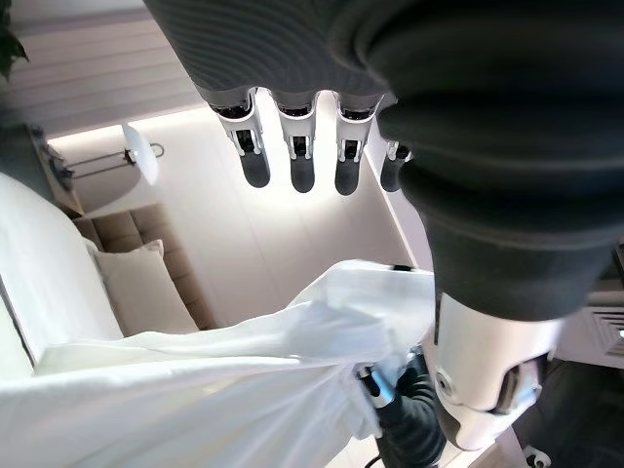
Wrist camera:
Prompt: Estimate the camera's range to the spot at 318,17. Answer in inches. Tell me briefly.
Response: 2.2 inches from the camera.

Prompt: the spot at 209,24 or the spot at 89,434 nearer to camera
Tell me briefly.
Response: Going with the spot at 209,24.

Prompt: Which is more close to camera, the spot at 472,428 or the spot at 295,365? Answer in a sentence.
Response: The spot at 472,428 is in front.

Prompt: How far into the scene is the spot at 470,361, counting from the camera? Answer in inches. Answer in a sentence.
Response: It's roughly 2.6 inches from the lens.

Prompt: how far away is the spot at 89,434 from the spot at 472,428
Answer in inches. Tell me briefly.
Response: Straight line: 6.7 inches.

